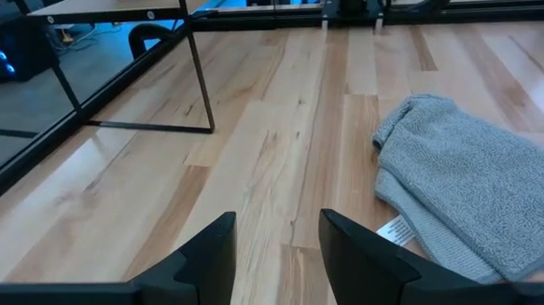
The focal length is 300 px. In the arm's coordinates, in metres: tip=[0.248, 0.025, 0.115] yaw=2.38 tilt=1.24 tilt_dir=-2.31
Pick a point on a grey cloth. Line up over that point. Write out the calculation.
Grey cloth: at (460, 178)
Going straight down, the gripper lands: below the picture
Offset right in the picture ≈ 0.174 m
Offset up in the picture ≈ 0.132 m
Picture right, in the arm's axes = (cos(yaw), sin(yaw)) = (cos(2.38), sin(2.38)) = (-0.724, 0.690)
Picture up, in the arm's axes = (-sin(yaw), cos(yaw)) = (-0.690, -0.724)
Move = offset right × picture right + offset up × picture up = 0.174 × (-0.724, 0.690) + 0.132 × (-0.690, -0.724) = (-0.217, 0.024) m
Goal = tip + move = (0.248, 0.025) + (-0.217, 0.024) = (0.031, 0.049) m
Length of the move = √((-0.217)² + 0.024²) = 0.218 m
Already lined up (within 0.02 m)? 0.218 ≥ 0.02, so no
